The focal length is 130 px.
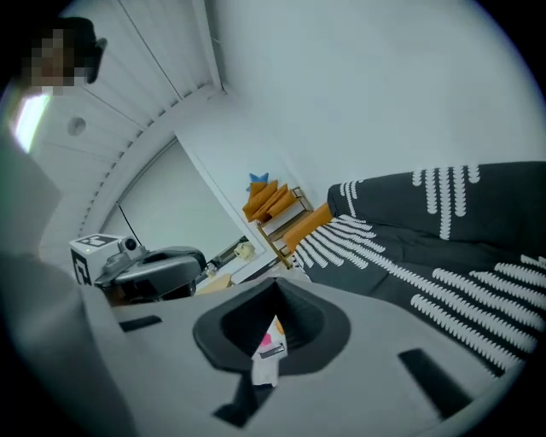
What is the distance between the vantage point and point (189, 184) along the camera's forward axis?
1.729m

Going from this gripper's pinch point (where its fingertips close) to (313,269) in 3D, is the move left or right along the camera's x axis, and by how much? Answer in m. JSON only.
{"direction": "right", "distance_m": 0.265}

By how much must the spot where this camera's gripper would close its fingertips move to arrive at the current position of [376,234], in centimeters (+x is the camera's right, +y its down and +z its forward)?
(63.9, 6.3, 57.2)

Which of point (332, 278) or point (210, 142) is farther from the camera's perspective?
point (210, 142)

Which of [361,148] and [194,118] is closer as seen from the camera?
[361,148]

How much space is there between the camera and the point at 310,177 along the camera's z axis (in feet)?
4.700

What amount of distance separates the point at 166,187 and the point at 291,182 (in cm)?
194.4

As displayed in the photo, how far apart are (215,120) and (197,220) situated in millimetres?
1506

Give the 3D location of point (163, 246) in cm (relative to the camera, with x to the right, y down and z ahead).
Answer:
(-184.5, 50.4, 169.6)

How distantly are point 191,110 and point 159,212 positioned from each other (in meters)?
1.682

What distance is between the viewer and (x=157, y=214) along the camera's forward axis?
1.653 m

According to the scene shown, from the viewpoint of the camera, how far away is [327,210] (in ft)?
3.911

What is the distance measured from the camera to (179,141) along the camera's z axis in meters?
1.461

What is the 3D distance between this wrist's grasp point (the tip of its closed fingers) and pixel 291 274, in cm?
154.9

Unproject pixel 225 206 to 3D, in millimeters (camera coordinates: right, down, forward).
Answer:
(-676, -130, 1679)

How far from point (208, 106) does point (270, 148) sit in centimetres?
118.8

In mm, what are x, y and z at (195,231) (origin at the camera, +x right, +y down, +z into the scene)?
(-1231, 248, 1797)

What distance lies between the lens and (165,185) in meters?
1.652

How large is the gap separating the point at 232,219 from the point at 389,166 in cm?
188.5

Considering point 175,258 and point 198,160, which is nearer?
point 175,258

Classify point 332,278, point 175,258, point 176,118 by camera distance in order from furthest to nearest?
point 176,118, point 332,278, point 175,258

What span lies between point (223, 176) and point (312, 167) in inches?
45.48

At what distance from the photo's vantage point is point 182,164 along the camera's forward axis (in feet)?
5.508

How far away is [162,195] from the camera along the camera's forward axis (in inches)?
65.14

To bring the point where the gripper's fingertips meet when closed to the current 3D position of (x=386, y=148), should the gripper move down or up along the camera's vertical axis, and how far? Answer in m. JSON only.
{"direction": "up", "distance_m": 0.420}

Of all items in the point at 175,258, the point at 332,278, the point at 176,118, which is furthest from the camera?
the point at 176,118

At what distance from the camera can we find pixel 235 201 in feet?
5.574
